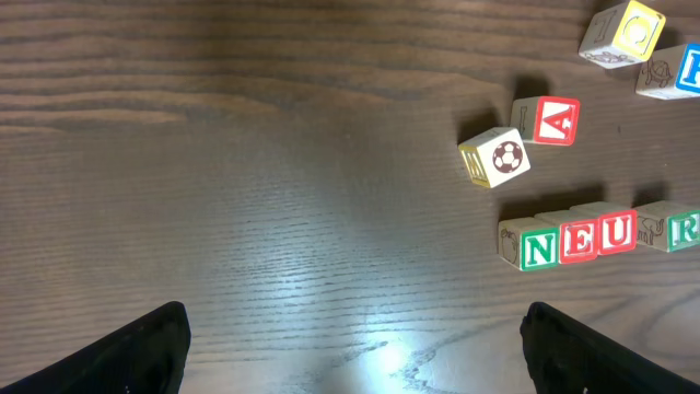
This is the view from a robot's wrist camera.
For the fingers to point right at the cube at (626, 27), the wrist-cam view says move up.
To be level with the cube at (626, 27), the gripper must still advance 181 millimetres.
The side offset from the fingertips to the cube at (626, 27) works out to 177 millimetres to the right.
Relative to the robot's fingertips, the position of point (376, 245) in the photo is higher.
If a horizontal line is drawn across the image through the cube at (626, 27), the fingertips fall below it.
